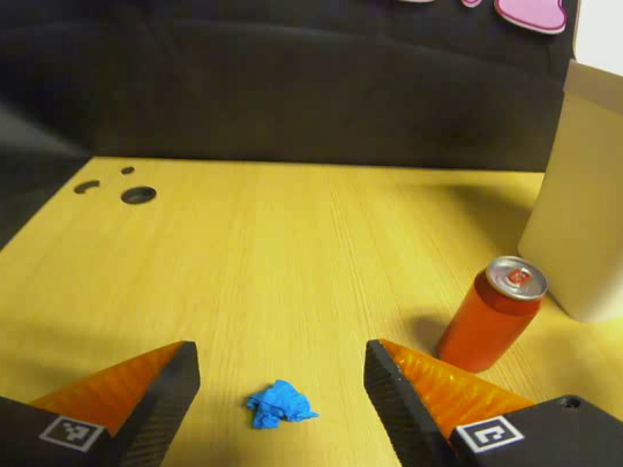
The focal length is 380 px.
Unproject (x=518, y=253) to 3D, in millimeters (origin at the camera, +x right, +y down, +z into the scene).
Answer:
(288, 40, 458)

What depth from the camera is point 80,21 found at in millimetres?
329

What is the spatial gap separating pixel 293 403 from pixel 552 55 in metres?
0.639

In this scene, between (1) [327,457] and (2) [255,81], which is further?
(2) [255,81]

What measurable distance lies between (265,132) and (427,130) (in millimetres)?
258

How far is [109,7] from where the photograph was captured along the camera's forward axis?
0.327 meters

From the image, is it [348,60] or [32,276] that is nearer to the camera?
[32,276]

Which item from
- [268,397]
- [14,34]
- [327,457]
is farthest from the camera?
[14,34]

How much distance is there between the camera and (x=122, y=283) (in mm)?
339

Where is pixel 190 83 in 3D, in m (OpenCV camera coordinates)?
(-0.164, -0.229, 0.444)

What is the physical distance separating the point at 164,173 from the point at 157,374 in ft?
1.535

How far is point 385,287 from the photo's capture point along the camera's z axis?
0.387m

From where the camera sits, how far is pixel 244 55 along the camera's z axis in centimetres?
42.2

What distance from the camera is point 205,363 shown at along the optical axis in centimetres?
28.1

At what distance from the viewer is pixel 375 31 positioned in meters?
0.415

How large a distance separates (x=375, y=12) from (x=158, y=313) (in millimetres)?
476

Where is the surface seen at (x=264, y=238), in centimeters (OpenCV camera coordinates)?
(-5.5, 0.7, 43.4)

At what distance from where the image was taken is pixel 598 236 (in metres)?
0.310

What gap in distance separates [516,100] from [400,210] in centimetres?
28.8

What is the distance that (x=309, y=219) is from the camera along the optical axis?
1.563 ft

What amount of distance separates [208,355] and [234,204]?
0.827 feet

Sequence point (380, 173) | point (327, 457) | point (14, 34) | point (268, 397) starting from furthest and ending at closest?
point (380, 173)
point (14, 34)
point (268, 397)
point (327, 457)
